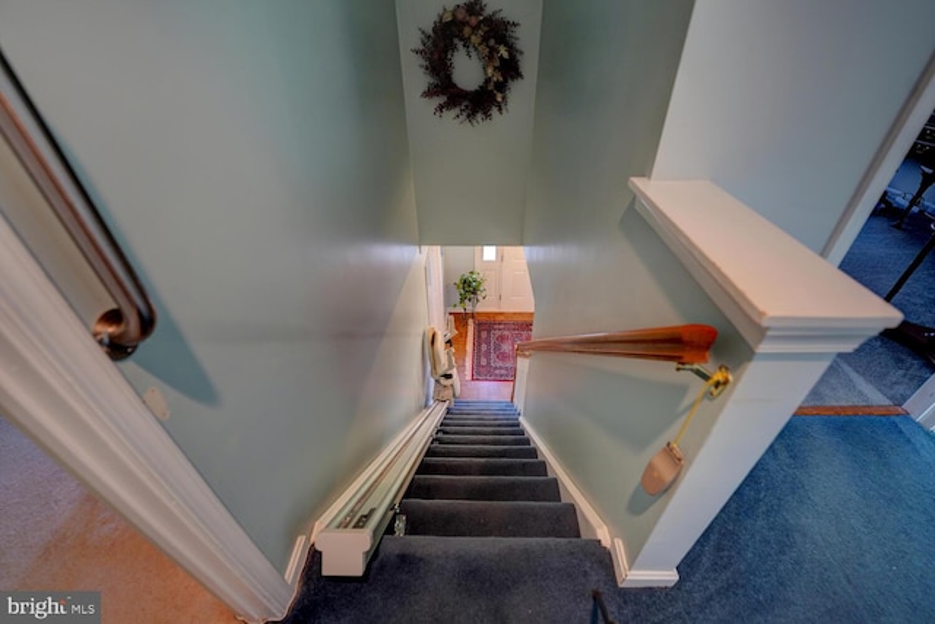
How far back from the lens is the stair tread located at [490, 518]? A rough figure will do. 2.0 meters
